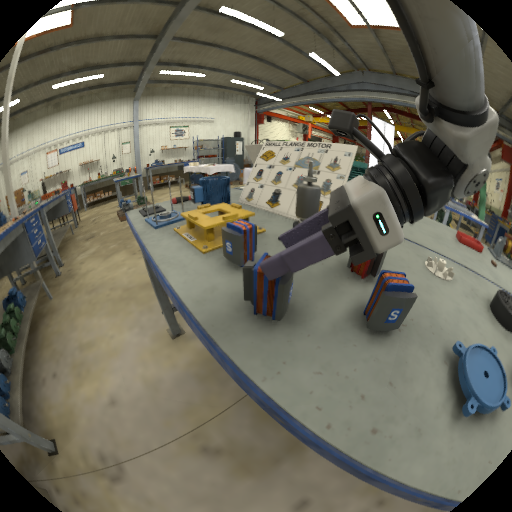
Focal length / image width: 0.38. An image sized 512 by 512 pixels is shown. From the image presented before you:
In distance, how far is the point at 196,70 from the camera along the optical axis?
4262 millimetres

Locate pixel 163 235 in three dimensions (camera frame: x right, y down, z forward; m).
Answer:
(-0.260, -0.058, 0.500)

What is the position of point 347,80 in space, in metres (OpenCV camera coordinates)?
(3.361, -6.446, 4.441)

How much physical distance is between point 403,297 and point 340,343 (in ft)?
0.321

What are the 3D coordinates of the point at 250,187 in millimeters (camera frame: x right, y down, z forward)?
(-22, -280, 757)

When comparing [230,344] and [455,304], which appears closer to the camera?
[230,344]

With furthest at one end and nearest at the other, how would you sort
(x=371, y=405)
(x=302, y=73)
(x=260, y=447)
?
(x=302, y=73) > (x=260, y=447) > (x=371, y=405)

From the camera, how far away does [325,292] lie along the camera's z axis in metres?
0.302

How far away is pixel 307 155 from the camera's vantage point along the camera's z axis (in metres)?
0.600

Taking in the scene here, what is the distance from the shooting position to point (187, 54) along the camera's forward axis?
3.195m

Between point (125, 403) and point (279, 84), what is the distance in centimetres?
999.5

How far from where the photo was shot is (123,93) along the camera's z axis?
3978mm

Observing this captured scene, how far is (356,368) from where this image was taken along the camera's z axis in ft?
0.585

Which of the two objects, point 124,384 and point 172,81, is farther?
point 172,81

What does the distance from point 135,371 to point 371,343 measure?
3.915 feet

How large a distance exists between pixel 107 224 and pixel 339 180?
13.577ft

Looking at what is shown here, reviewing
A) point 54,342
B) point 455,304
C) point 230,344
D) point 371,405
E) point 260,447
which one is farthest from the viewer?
point 54,342

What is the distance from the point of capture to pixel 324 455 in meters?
0.112

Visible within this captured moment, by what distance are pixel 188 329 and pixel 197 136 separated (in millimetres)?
7631

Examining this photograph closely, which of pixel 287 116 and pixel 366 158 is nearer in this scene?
pixel 366 158

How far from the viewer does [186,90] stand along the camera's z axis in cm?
547.9

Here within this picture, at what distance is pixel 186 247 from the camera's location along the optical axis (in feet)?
1.433

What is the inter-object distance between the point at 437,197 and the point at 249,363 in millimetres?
249
